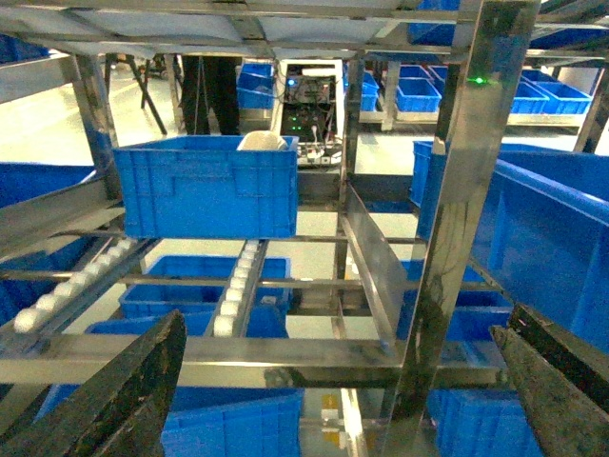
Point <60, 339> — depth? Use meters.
0.429 m
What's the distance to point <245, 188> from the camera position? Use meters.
0.674 m
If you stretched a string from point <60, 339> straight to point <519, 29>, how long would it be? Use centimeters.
52.1 cm
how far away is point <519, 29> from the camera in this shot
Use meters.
0.246 m
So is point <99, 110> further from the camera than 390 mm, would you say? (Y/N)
Y
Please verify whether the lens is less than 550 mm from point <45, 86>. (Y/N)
N
